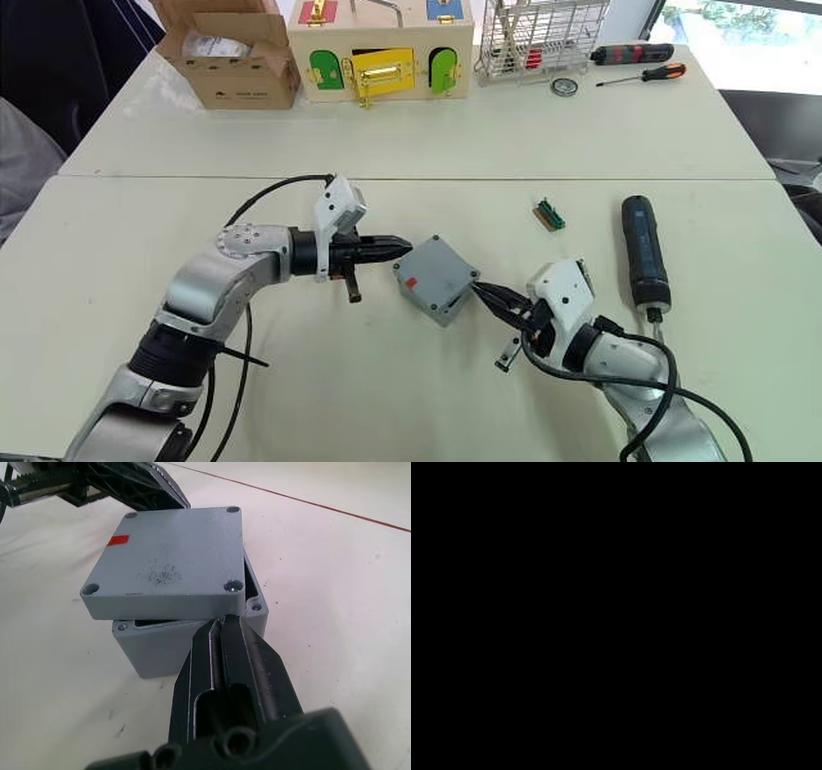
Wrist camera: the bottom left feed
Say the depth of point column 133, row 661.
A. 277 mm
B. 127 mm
B. 127 mm
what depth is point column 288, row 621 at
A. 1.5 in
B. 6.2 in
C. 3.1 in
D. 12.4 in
B. 6.2 in
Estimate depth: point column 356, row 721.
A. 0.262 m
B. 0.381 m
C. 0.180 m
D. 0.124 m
D. 0.124 m
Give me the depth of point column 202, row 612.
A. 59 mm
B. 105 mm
B. 105 mm
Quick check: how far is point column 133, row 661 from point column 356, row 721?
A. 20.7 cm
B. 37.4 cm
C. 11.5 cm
C. 11.5 cm
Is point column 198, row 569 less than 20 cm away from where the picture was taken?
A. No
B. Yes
B. Yes
